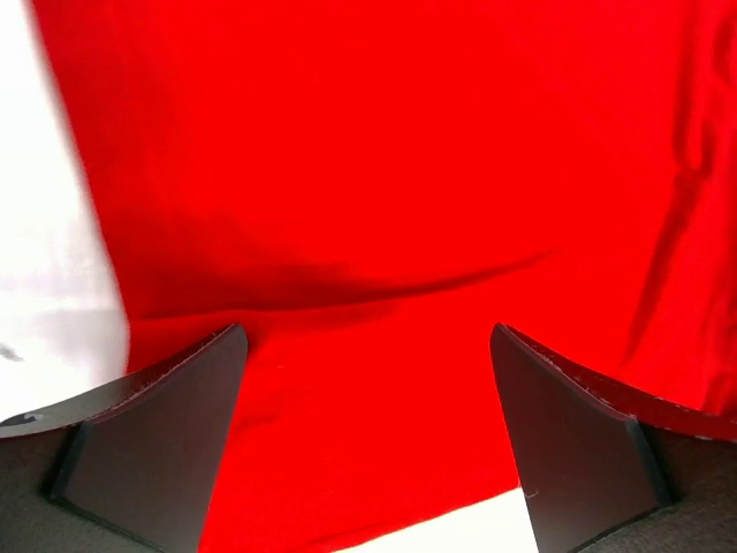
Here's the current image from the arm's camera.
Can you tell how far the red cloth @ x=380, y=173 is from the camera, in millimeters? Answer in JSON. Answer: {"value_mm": 188}
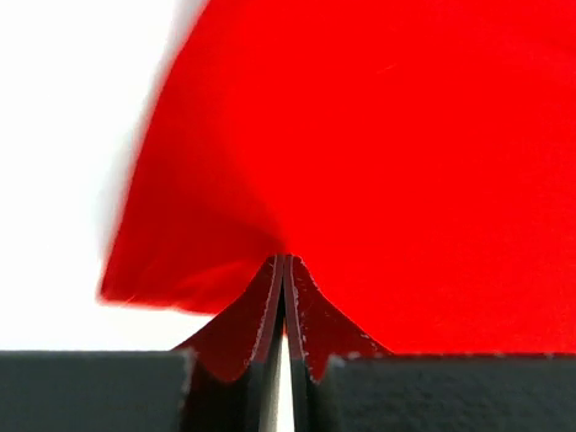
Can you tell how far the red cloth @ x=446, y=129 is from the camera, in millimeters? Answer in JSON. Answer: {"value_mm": 159}
